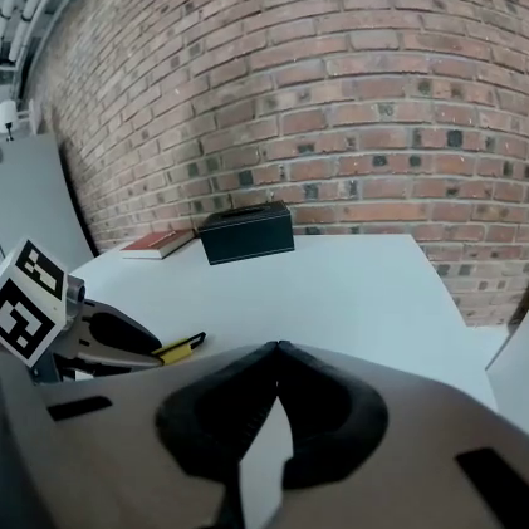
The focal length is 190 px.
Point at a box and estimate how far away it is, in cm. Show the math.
Location: (258, 230)
Endpoints: (201, 240), (291, 224)
Span in the image = √((291 − 201)² + (240 − 224)²) = 91 px
Physical span ≈ 19.7 cm
Distance = focal length × physical span ÷ span in the image = 190 × 19.7 ÷ 91 = 41.1 cm
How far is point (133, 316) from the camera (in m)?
0.289
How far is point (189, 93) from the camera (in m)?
0.419
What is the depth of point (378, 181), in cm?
40.8
